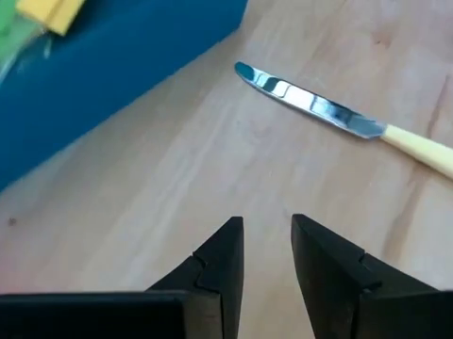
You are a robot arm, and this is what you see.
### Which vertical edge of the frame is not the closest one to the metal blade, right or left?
Left.

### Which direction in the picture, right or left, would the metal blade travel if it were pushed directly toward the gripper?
Left.

